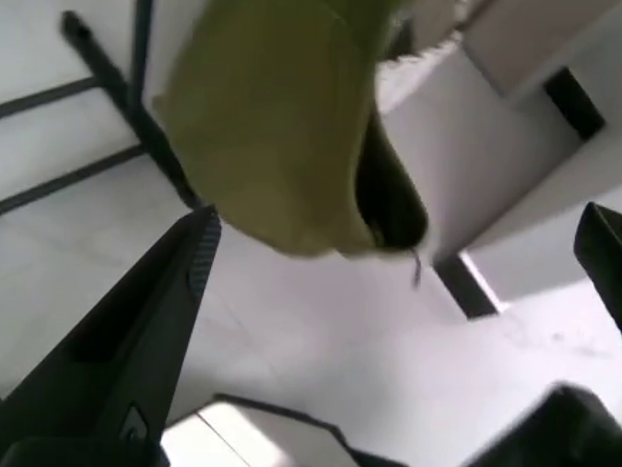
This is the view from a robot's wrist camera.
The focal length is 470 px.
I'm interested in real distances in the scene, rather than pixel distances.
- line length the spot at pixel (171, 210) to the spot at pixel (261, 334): 11 inches
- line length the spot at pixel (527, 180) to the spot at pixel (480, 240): 15 inches
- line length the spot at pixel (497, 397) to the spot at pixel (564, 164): 27 inches
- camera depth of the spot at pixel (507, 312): 41 inches
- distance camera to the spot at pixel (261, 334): 33 inches
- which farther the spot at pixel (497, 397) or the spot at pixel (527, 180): The spot at pixel (527, 180)
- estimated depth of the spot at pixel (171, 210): 33 inches
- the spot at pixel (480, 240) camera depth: 38 inches
